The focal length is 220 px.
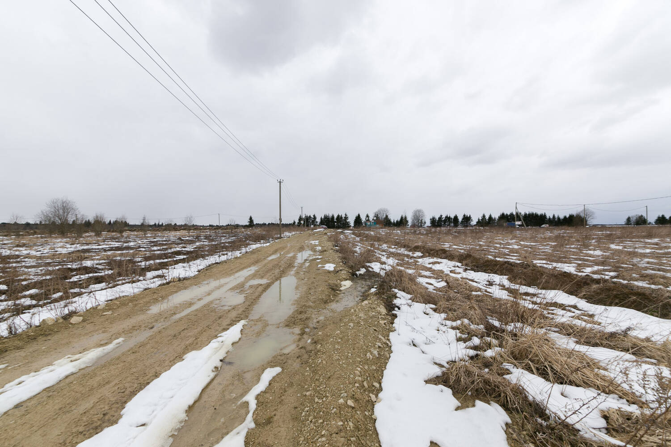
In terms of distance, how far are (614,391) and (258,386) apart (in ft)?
14.2

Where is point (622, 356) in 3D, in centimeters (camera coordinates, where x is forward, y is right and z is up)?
(280, 366, -169)

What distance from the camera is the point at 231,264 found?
39.8 ft

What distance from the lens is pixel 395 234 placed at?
32.4 m

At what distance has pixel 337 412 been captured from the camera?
2637 mm

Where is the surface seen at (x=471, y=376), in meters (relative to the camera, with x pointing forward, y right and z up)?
(2.97, 1.84, -2.06)

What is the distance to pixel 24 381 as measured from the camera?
3.28 m

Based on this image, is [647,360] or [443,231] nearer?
[647,360]

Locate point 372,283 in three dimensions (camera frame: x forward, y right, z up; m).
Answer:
(8.61, 1.46, -2.36)

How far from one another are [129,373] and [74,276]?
397 inches

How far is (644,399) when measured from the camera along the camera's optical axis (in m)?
2.26

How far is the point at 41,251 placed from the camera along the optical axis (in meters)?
18.5

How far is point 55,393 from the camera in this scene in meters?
3.04

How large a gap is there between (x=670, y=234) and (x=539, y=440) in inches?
1493

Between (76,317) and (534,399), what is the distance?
9.03 metres

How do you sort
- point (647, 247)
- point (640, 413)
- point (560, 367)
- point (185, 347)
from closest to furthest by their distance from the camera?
point (640, 413) < point (560, 367) < point (185, 347) < point (647, 247)

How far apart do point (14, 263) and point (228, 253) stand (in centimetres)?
1158

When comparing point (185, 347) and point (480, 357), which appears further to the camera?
point (185, 347)

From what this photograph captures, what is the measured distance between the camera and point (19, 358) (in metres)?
3.86

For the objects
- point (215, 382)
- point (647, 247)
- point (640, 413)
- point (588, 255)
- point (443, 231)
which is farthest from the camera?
point (443, 231)

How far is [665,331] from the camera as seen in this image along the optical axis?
397cm

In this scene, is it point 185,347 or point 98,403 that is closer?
point 98,403

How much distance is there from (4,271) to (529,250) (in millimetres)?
28592
